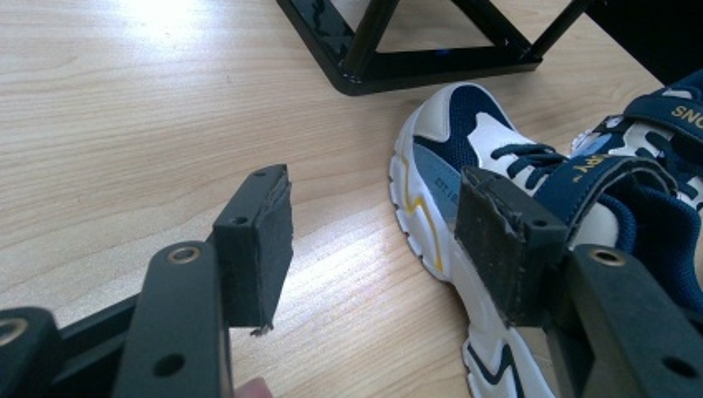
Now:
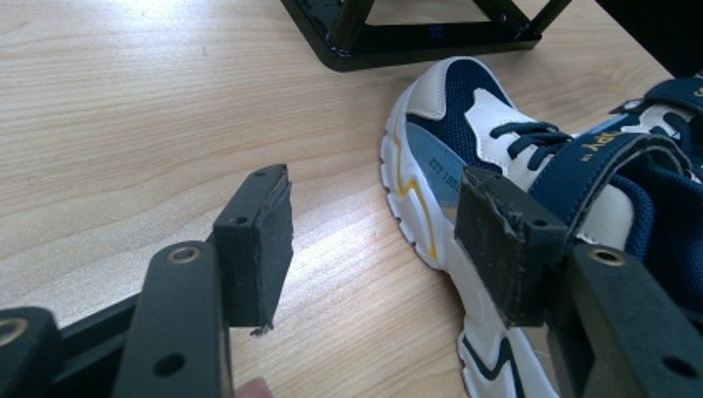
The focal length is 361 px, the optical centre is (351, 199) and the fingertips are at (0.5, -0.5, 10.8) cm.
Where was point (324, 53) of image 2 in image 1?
[336, 80]
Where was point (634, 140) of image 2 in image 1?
[619, 162]
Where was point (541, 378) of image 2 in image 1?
[540, 382]
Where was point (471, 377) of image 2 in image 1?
[476, 382]
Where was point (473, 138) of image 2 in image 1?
[475, 159]
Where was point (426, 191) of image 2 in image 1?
[432, 207]
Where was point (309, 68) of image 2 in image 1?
[323, 93]
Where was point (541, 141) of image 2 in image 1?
[538, 162]
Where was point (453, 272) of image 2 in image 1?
[457, 283]
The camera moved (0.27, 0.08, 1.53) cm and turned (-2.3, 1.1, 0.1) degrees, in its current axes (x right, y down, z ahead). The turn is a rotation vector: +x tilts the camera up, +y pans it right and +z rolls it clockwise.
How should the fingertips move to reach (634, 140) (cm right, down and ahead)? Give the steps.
In image 1: (619, 162)
Lens distortion: small
Without the rotation = (619, 162) rotated by (2.3, -1.1, -0.1) degrees = (610, 147)
Disparity in x = 610 - 634 = -24 px
Pixels from centre = 610 - 351 = 259 px
Depth = (focal length · move right - pixels from centre · move ahead) / disparity = (361 · 0.27 - 259 · 1.53) / (-24) = (97.47 - 396.27) / (-24) = -298.8 / (-24) = 12.5 cm
Right of the camera = (x - centre x) · depth / focal length = (634 - 351) · 12.5 / 361 = 9.8 cm
Down from the camera = (y - centre y) · depth / focal length = (140 - 199) · 12.5 / 361 = -2.0 cm
Offset = (right, down, depth) - fingertips = (9.8, -2.0, 12.5) - (0.5, -0.5, 10.8) = (9.3, -1.5, 1.7) cm
Is that point where the fingertips would close? no
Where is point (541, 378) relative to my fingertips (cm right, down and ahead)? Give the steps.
In image 1: (540, 382)
Lens distortion: small
Without the rotation = (540, 382) rotated by (2.3, -1.1, -0.1) degrees = (528, 362)
Disparity in y = 362 - 378 = -16 px
Pixels from centre = 362 - 199 = 163 px
Depth = (focal length · move down - pixels from centre · move ahead) / disparity = (361 · 0.08 - 163 · 1.53) / (-16) = (28.88 - 249.39) / (-16) = -220.51 / (-16) = 13.8 cm
Right of the camera ≈ 7.3 cm
Down from the camera ≈ 7.0 cm
Offset = (right, down, depth) - fingertips = (7.3, 7.0, 13.8) - (0.5, -0.5, 10.8) = (6.8, 7.5, 3.0) cm
Is that point where the fingertips would close? no
